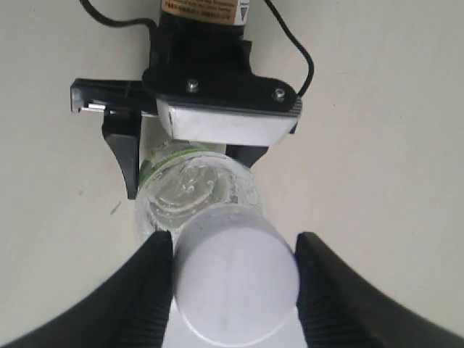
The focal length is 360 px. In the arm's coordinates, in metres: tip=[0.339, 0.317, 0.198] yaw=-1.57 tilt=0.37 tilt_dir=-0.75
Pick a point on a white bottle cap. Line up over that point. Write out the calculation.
White bottle cap: at (243, 272)
Going straight down, the gripper lands at: (165, 174)
Offset right in the image ~ -0.007 m (measured in the arm's xy plane; from this camera angle, the point appears right of the landing spot)
Offset up in the image ~ 0.008 m (measured in the arm's xy plane; from this camera angle, the point appears below the landing spot)
Image right, in the arm's axes = (cos(yaw), sin(yaw)) = (cos(-1.57), sin(-1.57)) = (0.001, -1.000)
Image up, in the arm's axes = (-sin(yaw), cos(yaw)) = (1.000, 0.001)
Move = offset right * image right + offset up * image up = -0.007 * (0.001, -1.000) + 0.008 * (1.000, 0.001) = (0.008, 0.007) m
New position = tip + move = (0.339, 0.317) + (0.008, 0.007) = (0.347, 0.324) m
Distance to move = sqrt(0.008**2 + 0.007**2) = 0.011 m
Lined up to begin with (within 0.02 m)? 0.011 < 0.02, so yes
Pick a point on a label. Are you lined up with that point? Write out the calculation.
Label: at (230, 12)
Going straight down, the gripper lands at: (165, 174)
Offset right in the image ~ 0.028 m
Offset up in the image ~ 0.115 m
Image right, in the arm's axes = (cos(yaw), sin(yaw)) = (cos(-1.57), sin(-1.57)) = (0.001, -1.000)
Image up, in the arm's axes = (-sin(yaw), cos(yaw)) = (1.000, 0.001)
Move = offset right * image right + offset up * image up = 0.028 * (0.001, -1.000) + 0.115 * (1.000, 0.001) = (0.115, -0.028) m
New position = tip + move = (0.339, 0.317) + (0.115, -0.028) = (0.454, 0.289) m
Distance to move = sqrt(0.115**2 + (-0.028)**2) = 0.118 m
Lined up (within 0.02 m)? 0.118 >= 0.02, so no
